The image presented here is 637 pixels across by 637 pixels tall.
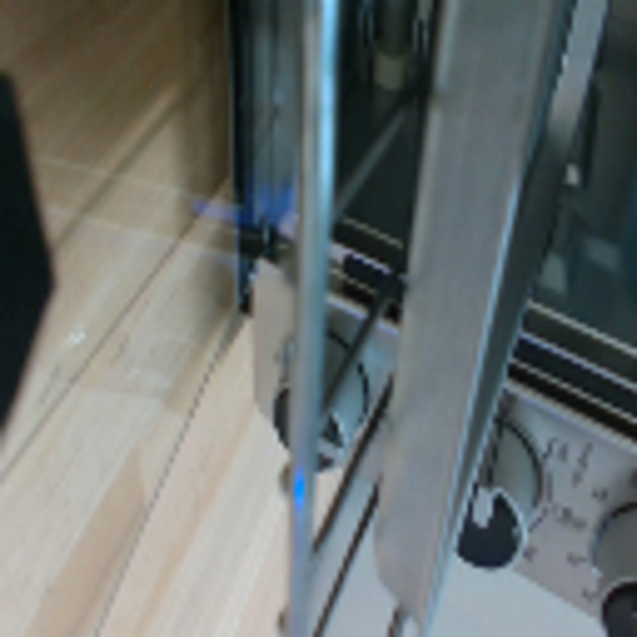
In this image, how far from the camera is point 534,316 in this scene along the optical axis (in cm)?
22.7

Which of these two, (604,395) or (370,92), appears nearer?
(604,395)

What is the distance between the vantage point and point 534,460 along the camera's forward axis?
0.752ft

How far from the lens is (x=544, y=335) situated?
0.222 meters

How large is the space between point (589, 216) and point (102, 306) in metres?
0.193

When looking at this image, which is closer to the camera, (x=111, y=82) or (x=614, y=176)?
(x=111, y=82)

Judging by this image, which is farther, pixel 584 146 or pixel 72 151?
pixel 584 146

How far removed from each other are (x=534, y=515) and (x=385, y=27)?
0.572 ft

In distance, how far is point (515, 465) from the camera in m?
0.224

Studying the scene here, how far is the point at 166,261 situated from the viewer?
0.713 feet

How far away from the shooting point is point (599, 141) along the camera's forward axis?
11.18 inches

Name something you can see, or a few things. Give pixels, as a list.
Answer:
- blue glint (271,211)

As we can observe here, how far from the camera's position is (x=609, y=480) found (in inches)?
8.63

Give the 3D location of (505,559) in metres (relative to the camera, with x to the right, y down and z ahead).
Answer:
(0.067, 0.066, 0.224)

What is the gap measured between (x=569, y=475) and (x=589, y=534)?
2.2 centimetres

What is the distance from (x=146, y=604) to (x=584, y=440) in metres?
0.185

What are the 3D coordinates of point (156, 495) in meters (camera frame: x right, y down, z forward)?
(-0.067, 0.055, 0.253)

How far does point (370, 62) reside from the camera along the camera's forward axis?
298 millimetres
